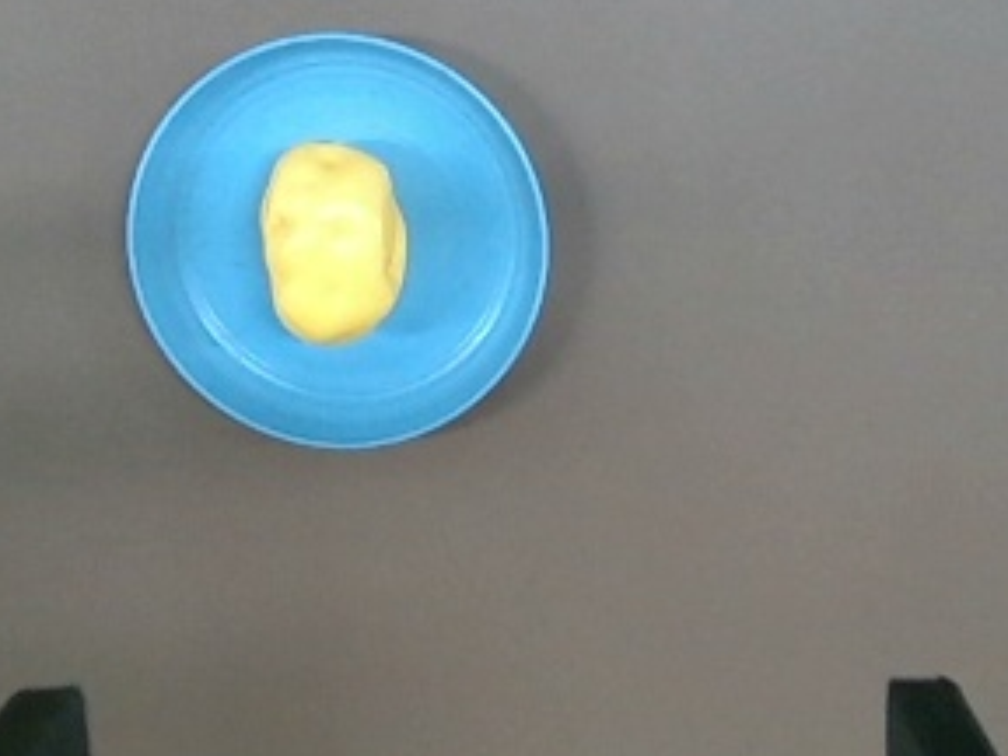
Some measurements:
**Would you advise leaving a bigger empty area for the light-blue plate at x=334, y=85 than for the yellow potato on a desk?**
yes

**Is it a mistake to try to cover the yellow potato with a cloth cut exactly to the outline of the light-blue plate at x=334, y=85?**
no

